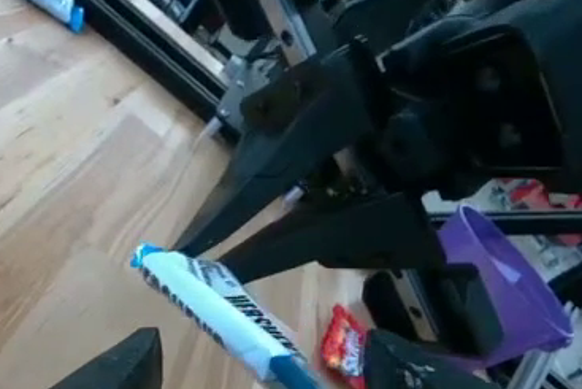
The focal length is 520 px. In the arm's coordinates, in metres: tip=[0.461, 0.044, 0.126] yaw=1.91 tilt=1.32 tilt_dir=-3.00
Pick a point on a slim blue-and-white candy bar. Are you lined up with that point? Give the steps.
Slim blue-and-white candy bar: at (199, 285)
Going straight down, the gripper lands at: (269, 355)
Error right in the picture ≈ -0.018 m
Error up in the picture ≈ 0.013 m
Picture right, in the arm's axes = (cos(yaw), sin(yaw)) = (cos(1.91), sin(1.91)) = (-0.333, 0.943)
Picture up, in the arm's axes = (-sin(yaw), cos(yaw)) = (-0.943, -0.333)
Move = error right × picture right + error up × picture up = -0.018 × (-0.333, 0.943) + 0.013 × (-0.943, -0.333) = (-0.006, -0.021) m
Goal = tip + move = (0.461, 0.044) + (-0.006, -0.021) = (0.455, 0.023) m
Distance to move = √((-0.006)² + (-0.021)²) = 0.022 m
Lined up (within 0.02 m)? 0.022 ≥ 0.02, so no
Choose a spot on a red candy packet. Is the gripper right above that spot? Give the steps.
Red candy packet: at (343, 338)
Going straight down, the gripper lands at: (269, 355)
Error right in the picture ≈ 0.194 m
Error up in the picture ≈ 0.208 m
Picture right, in the arm's axes = (cos(yaw), sin(yaw)) = (cos(1.91), sin(1.91)) = (-0.333, 0.943)
Picture up, in the arm's axes = (-sin(yaw), cos(yaw)) = (-0.943, -0.333)
Move = error right × picture right + error up × picture up = 0.194 × (-0.333, 0.943) + 0.208 × (-0.943, -0.333) = (-0.261, 0.114) m
Goal = tip + move = (0.461, 0.044) + (-0.261, 0.114) = (0.200, 0.158) m
Distance to move = √((-0.261)² + 0.114²) = 0.285 m
Lined up (within 0.02 m)? 0.285 ≥ 0.02, so no
